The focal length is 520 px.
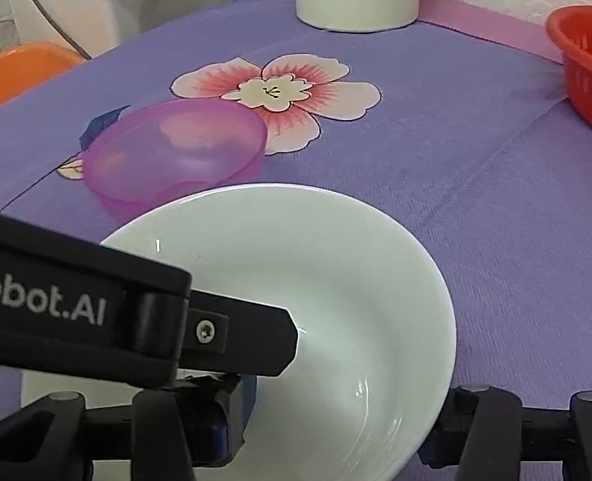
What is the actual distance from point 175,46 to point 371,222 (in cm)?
41.2

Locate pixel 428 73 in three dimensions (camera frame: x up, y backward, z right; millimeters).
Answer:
(135, -405, 106)

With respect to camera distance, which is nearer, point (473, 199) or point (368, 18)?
point (473, 199)

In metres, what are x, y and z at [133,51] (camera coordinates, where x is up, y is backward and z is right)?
(0.184, -0.481, -0.161)

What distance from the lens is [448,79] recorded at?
0.40m

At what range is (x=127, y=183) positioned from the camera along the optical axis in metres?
0.29

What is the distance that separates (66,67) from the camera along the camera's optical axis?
2.248 ft

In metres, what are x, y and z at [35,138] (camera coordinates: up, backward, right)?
(0.079, -0.373, -0.204)

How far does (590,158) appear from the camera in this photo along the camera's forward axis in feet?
1.02

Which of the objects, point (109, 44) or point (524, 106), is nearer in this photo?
point (524, 106)

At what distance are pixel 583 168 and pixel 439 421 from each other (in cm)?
27.1

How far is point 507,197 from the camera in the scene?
286 millimetres

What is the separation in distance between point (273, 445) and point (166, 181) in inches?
8.13

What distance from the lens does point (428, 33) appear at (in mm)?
476

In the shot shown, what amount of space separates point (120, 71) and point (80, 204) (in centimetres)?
19.4

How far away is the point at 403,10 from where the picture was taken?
0.48 metres

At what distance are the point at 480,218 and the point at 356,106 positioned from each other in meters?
0.14

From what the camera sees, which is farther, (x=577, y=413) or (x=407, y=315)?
(x=407, y=315)

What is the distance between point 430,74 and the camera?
405mm

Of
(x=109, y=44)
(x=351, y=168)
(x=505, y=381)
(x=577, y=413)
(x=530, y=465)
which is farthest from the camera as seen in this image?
(x=109, y=44)

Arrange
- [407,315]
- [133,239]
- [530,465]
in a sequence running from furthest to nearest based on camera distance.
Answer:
[530,465]
[133,239]
[407,315]

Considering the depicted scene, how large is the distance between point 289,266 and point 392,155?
0.19 m

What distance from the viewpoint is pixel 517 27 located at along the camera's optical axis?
46.5 centimetres
